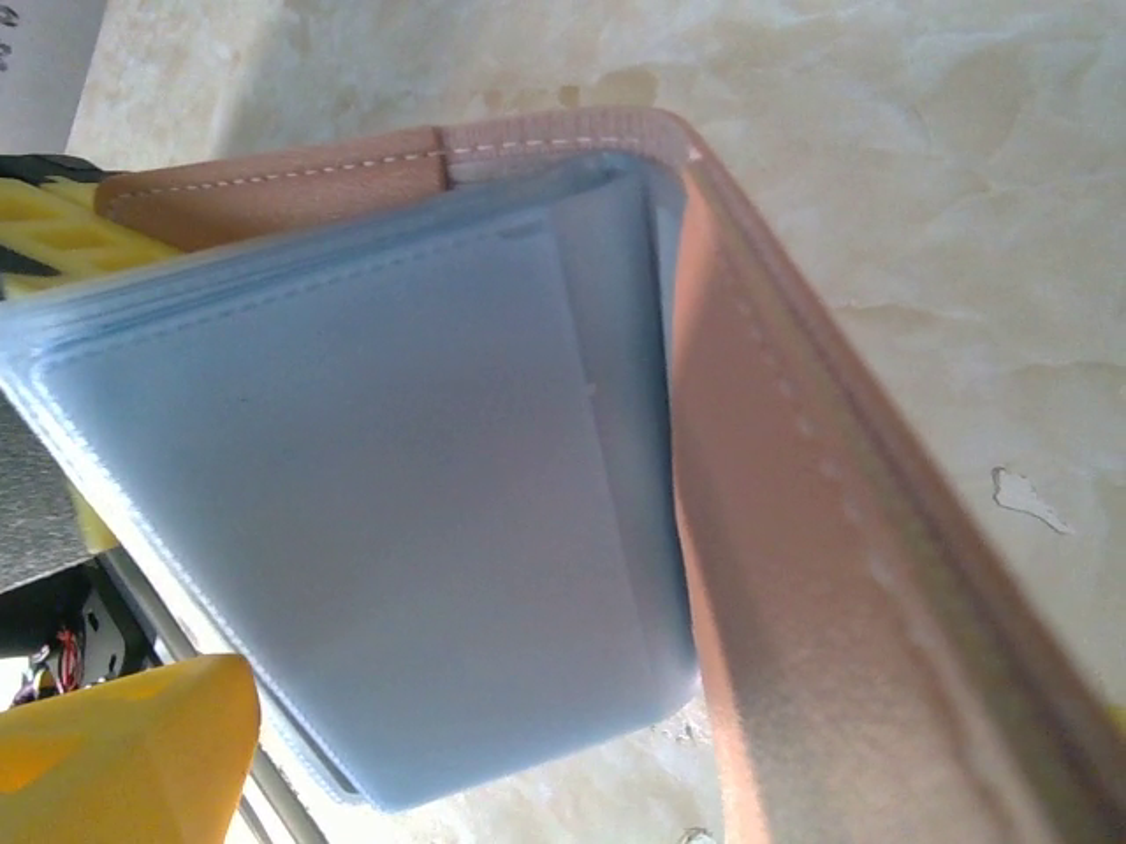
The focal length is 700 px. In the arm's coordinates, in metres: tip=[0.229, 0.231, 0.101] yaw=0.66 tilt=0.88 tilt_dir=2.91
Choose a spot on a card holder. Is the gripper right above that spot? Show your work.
Card holder: at (387, 510)
Where the gripper would land: (621, 677)
Offset right in the picture ≈ -0.010 m
Offset up in the picture ≈ 0.023 m
Picture right, in the arm's axes = (cos(yaw), sin(yaw)) = (cos(0.66), sin(0.66)) = (0.790, 0.613)
Picture up, in the arm's axes = (-sin(yaw), cos(yaw)) = (-0.613, 0.790)
Move = offset right × picture right + offset up × picture up = -0.010 × (0.790, 0.613) + 0.023 × (-0.613, 0.790) = (-0.022, 0.012) m
Target = tip + move = (0.229, 0.231) + (-0.022, 0.012) = (0.207, 0.243) m
Distance to move = √((-0.022)² + 0.012²) = 0.025 m
Lined up (within 0.02 m)? 0.025 ≥ 0.02, so no
